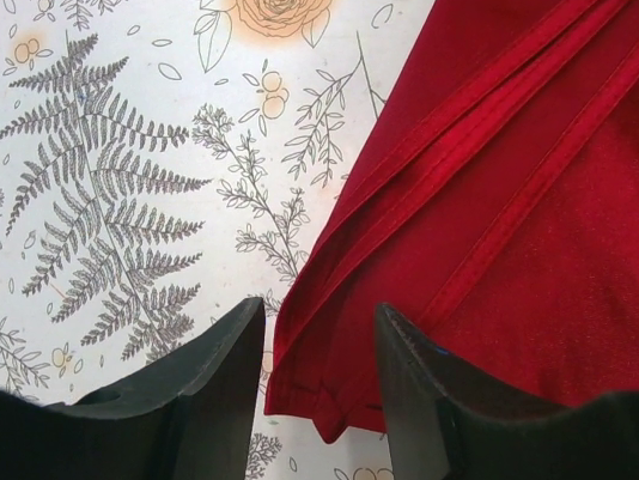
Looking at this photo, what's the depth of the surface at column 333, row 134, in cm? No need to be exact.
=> From where the picture was taken, the surface at column 333, row 134 is about 18 cm away.
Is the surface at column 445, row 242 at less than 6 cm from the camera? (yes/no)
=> No.
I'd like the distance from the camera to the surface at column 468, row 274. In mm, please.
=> The distance between the lens and the surface at column 468, row 274 is 156 mm.
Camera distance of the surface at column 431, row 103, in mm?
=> The estimated depth of the surface at column 431, row 103 from the camera is 158 mm.
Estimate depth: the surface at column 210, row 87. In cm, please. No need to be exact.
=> Looking through the camera, the surface at column 210, row 87 is about 20 cm away.
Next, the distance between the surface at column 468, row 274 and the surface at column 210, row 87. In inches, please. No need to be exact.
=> A string stretched from the surface at column 468, row 274 to the surface at column 210, row 87 would measure 5 in.
